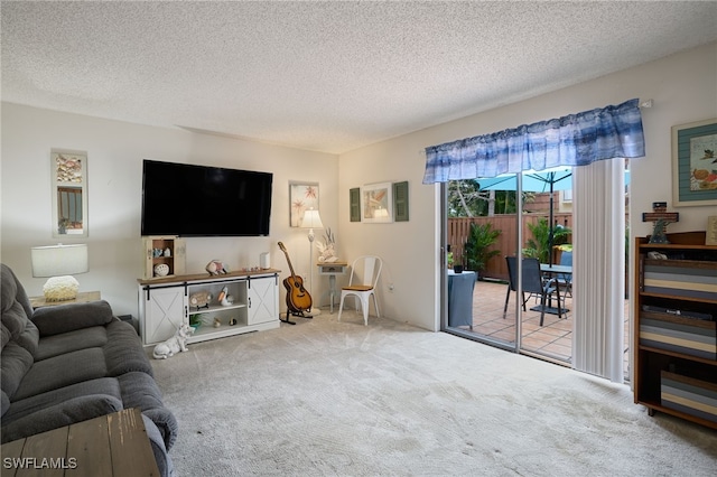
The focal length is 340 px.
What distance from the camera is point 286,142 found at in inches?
188

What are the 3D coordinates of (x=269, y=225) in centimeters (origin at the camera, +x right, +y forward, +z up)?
(-121, 466, 18)

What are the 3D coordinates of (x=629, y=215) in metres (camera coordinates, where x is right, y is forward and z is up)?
(2.06, 2.62, 0.18)

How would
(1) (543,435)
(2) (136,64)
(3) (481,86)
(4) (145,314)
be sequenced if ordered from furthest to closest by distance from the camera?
1. (4) (145,314)
2. (3) (481,86)
3. (2) (136,64)
4. (1) (543,435)

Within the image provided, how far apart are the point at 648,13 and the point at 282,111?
2868 millimetres

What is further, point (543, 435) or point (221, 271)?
point (221, 271)

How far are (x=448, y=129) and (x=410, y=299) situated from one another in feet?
6.93

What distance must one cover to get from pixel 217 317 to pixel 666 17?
15.7 feet

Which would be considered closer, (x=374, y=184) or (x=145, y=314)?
(x=145, y=314)

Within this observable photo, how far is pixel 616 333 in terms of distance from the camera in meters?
2.67

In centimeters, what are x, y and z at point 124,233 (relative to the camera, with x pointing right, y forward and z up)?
(-259, 380, 6)

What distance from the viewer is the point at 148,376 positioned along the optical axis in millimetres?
1978

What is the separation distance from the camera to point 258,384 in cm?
273

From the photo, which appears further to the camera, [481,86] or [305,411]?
[481,86]

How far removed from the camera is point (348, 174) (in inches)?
211

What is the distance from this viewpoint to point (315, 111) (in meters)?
3.51

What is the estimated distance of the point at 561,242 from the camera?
349 centimetres

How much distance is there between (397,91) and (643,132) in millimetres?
1879

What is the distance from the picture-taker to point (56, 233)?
3.45 metres

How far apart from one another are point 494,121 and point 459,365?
241 centimetres

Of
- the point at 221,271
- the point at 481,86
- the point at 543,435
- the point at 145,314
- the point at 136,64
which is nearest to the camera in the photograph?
the point at 543,435

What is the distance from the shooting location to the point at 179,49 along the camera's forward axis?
2.28 m

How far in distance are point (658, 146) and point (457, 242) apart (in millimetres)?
2123
